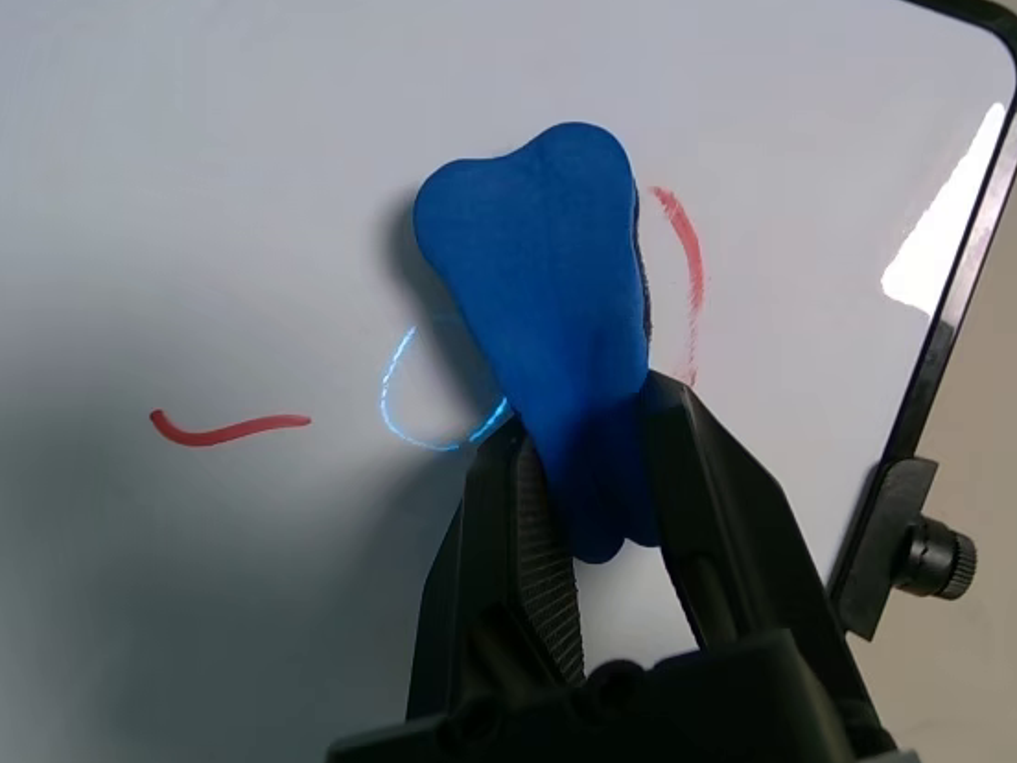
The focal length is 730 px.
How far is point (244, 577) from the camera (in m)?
0.161
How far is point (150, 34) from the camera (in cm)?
15.6
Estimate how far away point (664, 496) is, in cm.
9.8
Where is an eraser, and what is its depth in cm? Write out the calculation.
Pixel: (533, 271)
Endpoints: (506, 154), (644, 543)
Size in the image = sqrt((644 - 506)^2 + (543 - 154)^2) = 413 px
Physical size: about 7.6 cm
Depth = focal length * physical size / size in the image = 730 * 7.6 / 413 = 13.4 cm
